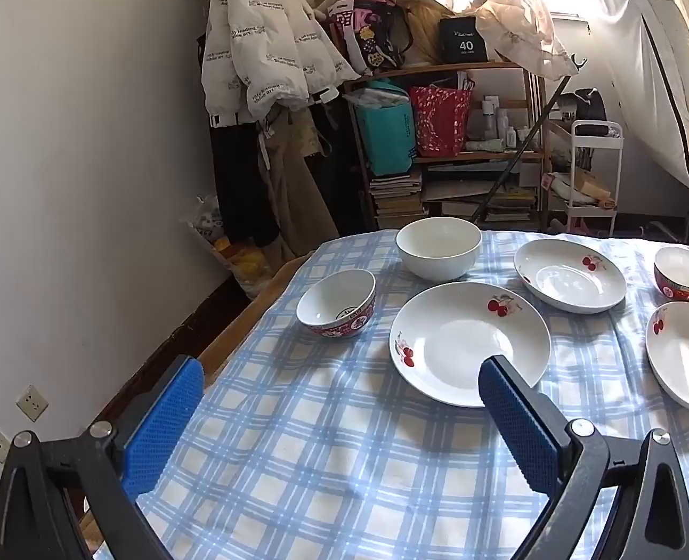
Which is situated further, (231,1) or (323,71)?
(323,71)

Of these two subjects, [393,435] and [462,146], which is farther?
[462,146]

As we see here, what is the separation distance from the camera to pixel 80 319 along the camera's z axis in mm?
790

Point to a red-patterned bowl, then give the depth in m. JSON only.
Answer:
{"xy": [337, 303], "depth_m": 0.483}

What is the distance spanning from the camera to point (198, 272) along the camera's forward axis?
4.049 ft

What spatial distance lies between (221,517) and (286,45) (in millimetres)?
1008

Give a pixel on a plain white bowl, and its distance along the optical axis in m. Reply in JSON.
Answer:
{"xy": [438, 247], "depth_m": 0.546}

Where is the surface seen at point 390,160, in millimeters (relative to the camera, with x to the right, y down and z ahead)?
(160, -414, 1085)

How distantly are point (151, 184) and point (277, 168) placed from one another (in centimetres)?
46.8

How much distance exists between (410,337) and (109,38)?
1.29 metres

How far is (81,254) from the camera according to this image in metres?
0.78

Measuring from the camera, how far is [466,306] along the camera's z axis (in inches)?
16.24

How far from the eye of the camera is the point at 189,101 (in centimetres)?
106.2

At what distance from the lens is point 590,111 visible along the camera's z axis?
2.189 feet

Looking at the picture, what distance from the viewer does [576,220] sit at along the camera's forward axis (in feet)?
3.67

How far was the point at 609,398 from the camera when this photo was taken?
0.25m

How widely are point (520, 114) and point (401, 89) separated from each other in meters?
0.52

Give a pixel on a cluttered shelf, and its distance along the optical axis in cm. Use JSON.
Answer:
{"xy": [453, 146], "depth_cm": 102.7}

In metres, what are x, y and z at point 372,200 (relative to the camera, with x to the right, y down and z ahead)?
(0.107, -0.298, 1.211)

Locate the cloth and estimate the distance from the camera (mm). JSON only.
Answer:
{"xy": [325, 476], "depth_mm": 272}

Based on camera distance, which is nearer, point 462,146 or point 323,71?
point 323,71
